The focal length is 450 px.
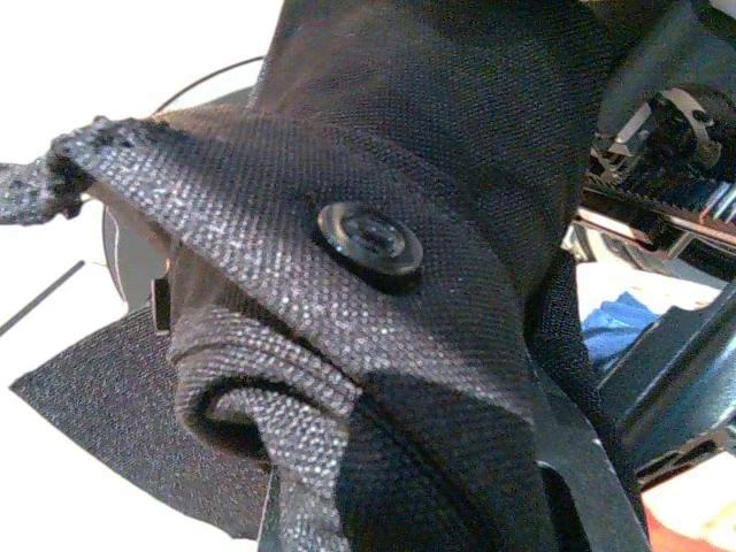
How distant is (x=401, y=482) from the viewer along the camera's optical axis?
0.057m

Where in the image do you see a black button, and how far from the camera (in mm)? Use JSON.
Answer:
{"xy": [370, 237], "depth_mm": 70}

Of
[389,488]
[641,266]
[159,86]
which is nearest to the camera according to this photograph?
[389,488]

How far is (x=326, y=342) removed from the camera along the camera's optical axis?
0.061m

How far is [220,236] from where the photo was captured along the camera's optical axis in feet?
0.214

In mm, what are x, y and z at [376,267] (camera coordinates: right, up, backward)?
(2, 2, -67)

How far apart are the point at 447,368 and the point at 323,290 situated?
2.1 centimetres

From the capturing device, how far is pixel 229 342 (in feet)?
0.220

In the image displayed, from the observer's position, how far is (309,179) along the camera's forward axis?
7.6cm

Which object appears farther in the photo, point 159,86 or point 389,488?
point 159,86

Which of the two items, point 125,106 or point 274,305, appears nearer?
point 274,305

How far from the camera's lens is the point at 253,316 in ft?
0.222

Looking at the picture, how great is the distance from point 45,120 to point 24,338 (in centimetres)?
68.3

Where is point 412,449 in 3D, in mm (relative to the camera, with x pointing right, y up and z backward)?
(6, -22, -58)

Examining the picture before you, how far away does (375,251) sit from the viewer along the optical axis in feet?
0.227

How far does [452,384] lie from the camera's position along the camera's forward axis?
6.4 cm
